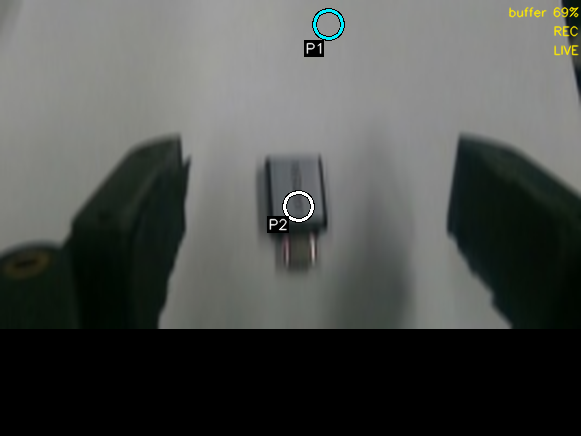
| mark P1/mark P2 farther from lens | Mark P1 |
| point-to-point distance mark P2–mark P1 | 6.0 cm |
